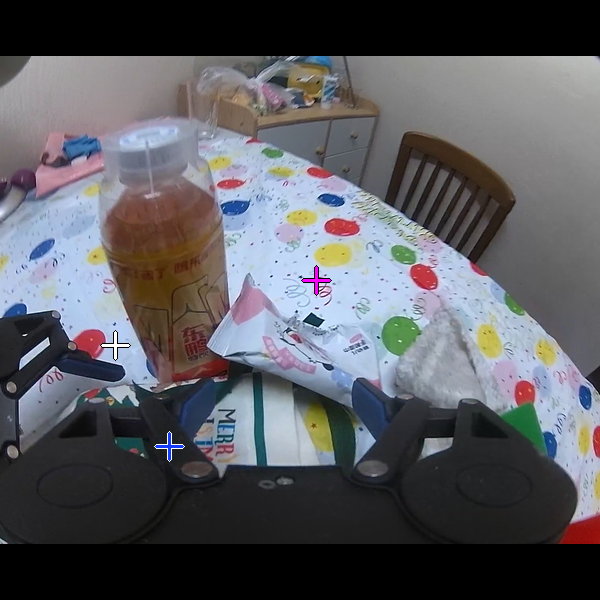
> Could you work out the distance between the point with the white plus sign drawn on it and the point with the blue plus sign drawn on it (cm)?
Approximately 20 centimeters
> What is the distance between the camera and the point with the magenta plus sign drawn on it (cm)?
Approximately 31 centimeters
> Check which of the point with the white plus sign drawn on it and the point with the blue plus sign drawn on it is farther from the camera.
The point with the white plus sign drawn on it
